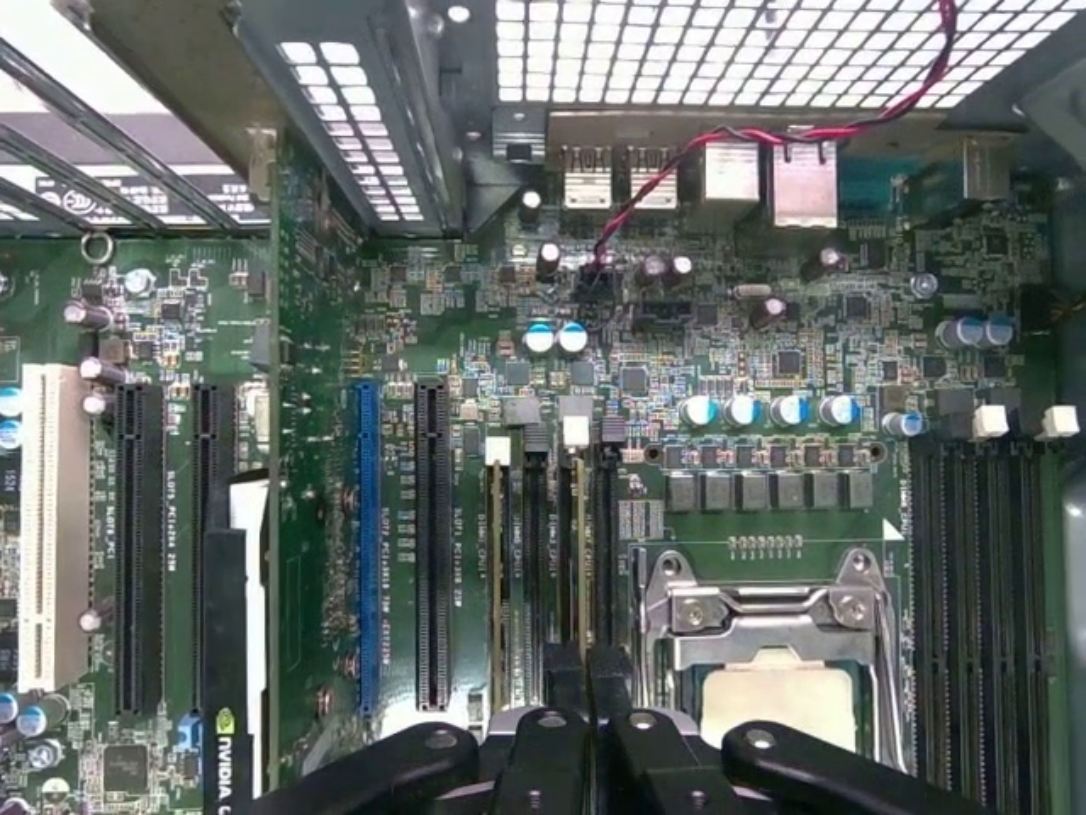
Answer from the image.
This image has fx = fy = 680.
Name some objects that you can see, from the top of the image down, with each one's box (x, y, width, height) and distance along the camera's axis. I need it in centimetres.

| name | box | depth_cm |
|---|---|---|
| cylindrical capacitor | [518, 190, 25, 36] | 18.4 |
| cylindrical capacitor | [536, 241, 26, 41] | 18.3 |
| cylindrical capacitor | [748, 297, 39, 32] | 18.7 |
| cylindrical capacitor | [63, 301, 51, 30] | 17.8 |
| cylindrical capacitor | [937, 316, 47, 34] | 19.1 |
| cylindrical capacitor | [523, 323, 32, 32] | 18.6 |
| cylindrical capacitor | [558, 323, 31, 32] | 18.7 |
| cylindrical capacitor | [80, 357, 47, 28] | 17.8 |
| white expansion slot | [17, 363, 73, 330] | 17.4 |
| blue expansion slot | [353, 379, 29, 338] | 18.4 |
| black memory slot | [414, 380, 39, 331] | 18.9 |
| black expansion slot | [114, 384, 51, 329] | 18.3 |
| black expansion slot | [190, 384, 48, 326] | 18.3 |
| cylindrical capacitor | [818, 394, 42, 32] | 19.0 |
| cylindrical capacitor | [723, 394, 37, 32] | 18.9 |
| cylindrical capacitor | [769, 396, 39, 30] | 18.9 |
| cylindrical capacitor | [679, 396, 39, 32] | 18.9 |
| cylindrical capacitor | [881, 413, 45, 25] | 19.1 |
| cylindrical capacitor | [15, 694, 55, 45] | 17.8 |
| cylindrical capacitor | [27, 739, 37, 32] | 18.5 |

